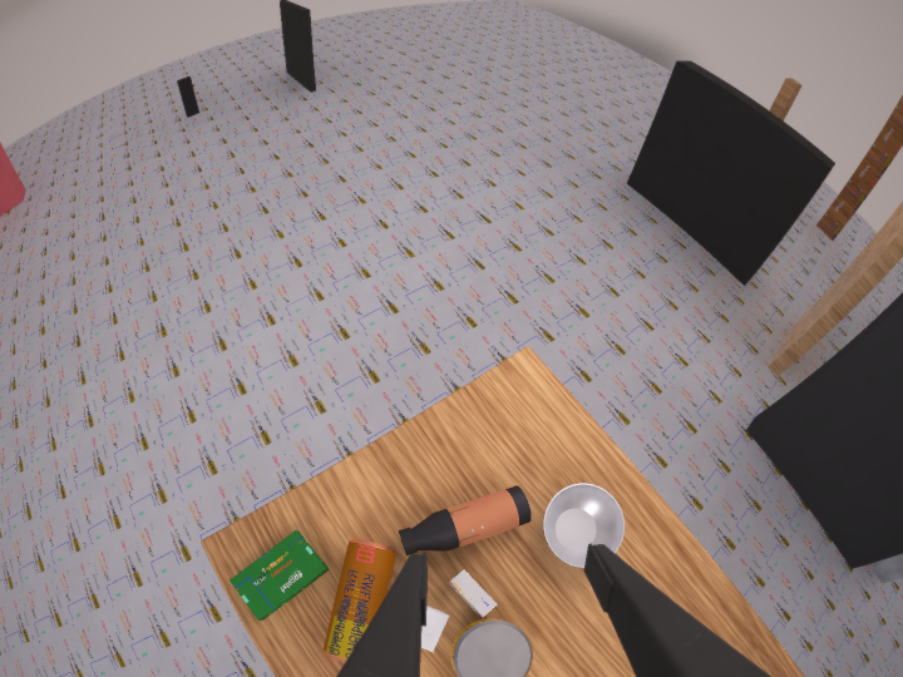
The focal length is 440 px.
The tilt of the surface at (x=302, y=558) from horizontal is 0 degrees.
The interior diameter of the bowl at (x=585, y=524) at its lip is 9.9 cm.
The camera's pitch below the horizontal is 56 degrees.
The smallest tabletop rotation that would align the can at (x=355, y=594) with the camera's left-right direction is 80 degrees.
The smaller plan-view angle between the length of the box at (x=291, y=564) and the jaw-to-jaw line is 43 degrees.
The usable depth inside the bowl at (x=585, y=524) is 3.1 cm.
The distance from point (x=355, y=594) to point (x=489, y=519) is 16.3 cm.
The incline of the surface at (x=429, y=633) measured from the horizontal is 0 degrees.
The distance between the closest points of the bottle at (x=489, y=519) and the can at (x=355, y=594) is 0.9 cm.
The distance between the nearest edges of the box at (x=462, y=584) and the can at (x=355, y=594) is 6.1 cm.
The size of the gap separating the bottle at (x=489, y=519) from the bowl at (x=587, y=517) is 1.4 cm.
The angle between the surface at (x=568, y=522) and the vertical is 90 degrees.
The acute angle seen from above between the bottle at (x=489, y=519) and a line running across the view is 19 degrees.
